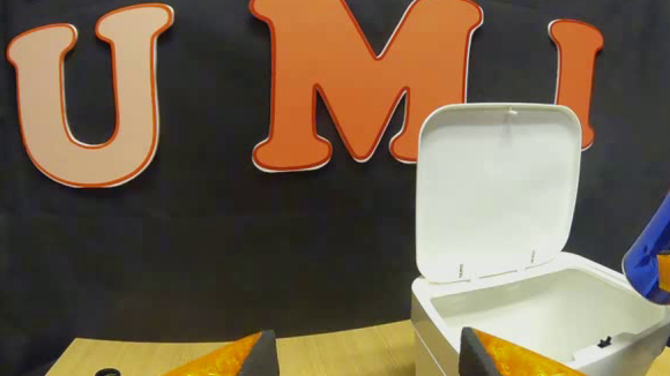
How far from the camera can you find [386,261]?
667 millimetres

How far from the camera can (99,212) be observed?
0.52 metres

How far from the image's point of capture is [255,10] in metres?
0.48

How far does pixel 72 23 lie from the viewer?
1.388ft

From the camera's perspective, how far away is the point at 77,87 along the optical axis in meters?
0.46

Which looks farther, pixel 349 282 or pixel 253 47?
pixel 349 282

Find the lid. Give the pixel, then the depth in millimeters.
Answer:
[499, 188], 377 millimeters

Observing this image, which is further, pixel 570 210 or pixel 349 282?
pixel 349 282

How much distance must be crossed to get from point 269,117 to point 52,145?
373 mm

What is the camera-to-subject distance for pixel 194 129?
0.52 metres

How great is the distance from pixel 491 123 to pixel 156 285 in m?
0.60

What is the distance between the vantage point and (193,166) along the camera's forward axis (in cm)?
53.8

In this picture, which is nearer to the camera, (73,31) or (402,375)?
(73,31)

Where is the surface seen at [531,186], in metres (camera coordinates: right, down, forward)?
(0.224, -0.001, 0.381)

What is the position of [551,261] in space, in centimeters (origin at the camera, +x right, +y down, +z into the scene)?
(27.8, 11.1, 41.3)

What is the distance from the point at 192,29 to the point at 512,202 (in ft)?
1.67

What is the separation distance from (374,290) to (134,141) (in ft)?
1.70

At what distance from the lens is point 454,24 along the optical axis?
0.56 m
